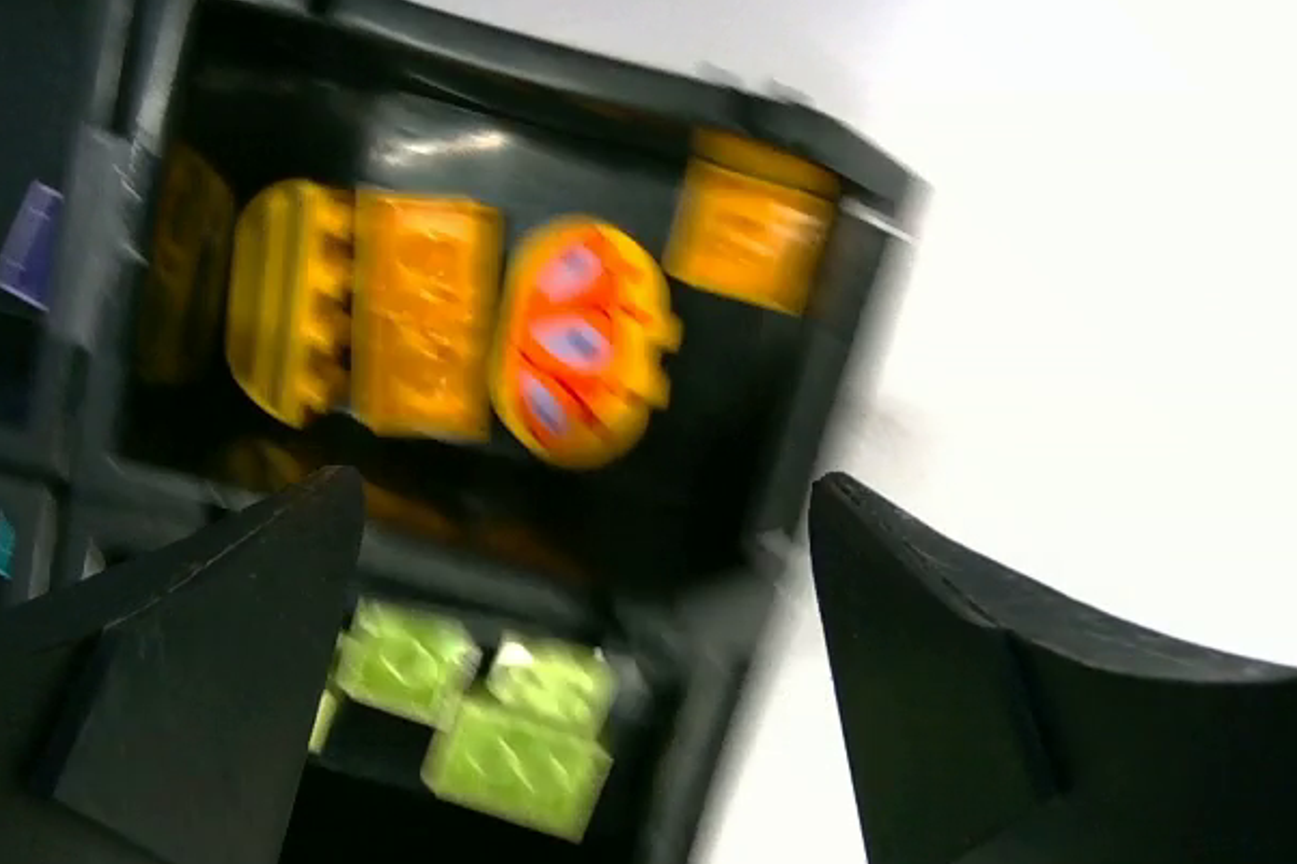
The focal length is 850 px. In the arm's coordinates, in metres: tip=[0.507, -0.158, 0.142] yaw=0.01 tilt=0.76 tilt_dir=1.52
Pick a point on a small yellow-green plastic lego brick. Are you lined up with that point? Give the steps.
Small yellow-green plastic lego brick: pixel (524, 772)
Going straight down, the gripper lands at: (574, 422)
Gap right in the picture ≈ -0.015 m
Gap up in the picture ≈ -0.110 m
Picture right, in the arm's axes = (cos(yaw), sin(yaw)) = (cos(0.01), sin(0.01)) = (1.000, 0.010)
Picture up, in the arm's axes = (-sin(yaw), cos(yaw)) = (-0.010, 1.000)
Move = gap right × picture right + gap up × picture up = -0.015 × (1.000, 0.010) + (-0.110) × (-0.010, 1.000) = (-0.014, -0.110) m
Target = tip + move = (0.507, -0.158) + (-0.014, -0.110) = (0.493, -0.268) m
Length of the move = √((-0.014)² + (-0.110)²) = 0.111 m
Lined up (within 0.02 m)? 0.111 ≥ 0.02, so no
